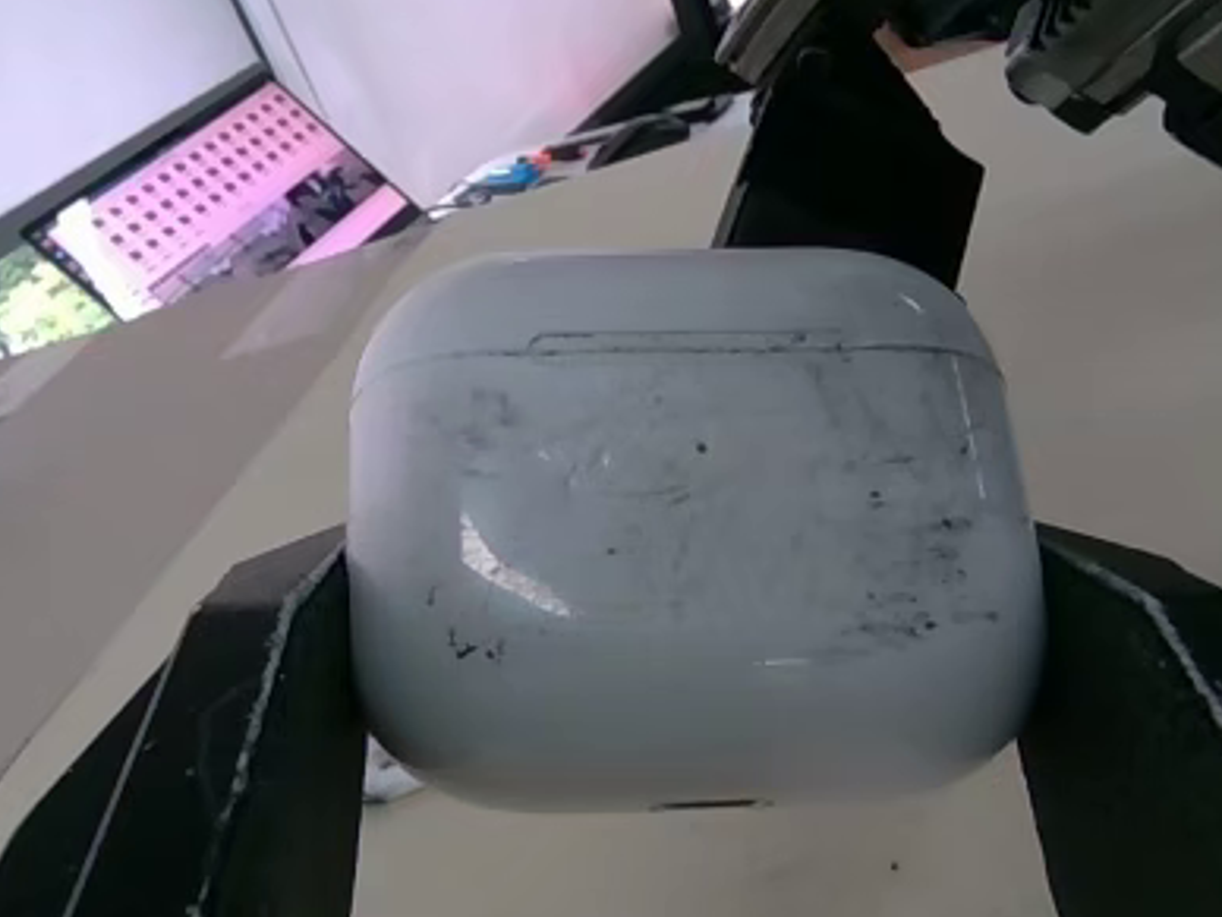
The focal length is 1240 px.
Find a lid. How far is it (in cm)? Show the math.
Location: (669, 297)
Edge pixels: (380, 325), (962, 302)
Size in pixels = √((962 − 380)² + (325 − 302)²) = 582 px
Physical size ≈ 4.6 cm
Distance = focal length × physical size ÷ size in pixels = 1240 × 4.6 ÷ 582 = 9.8 cm
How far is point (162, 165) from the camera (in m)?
1.035
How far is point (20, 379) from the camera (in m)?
0.676
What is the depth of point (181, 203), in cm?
103.1
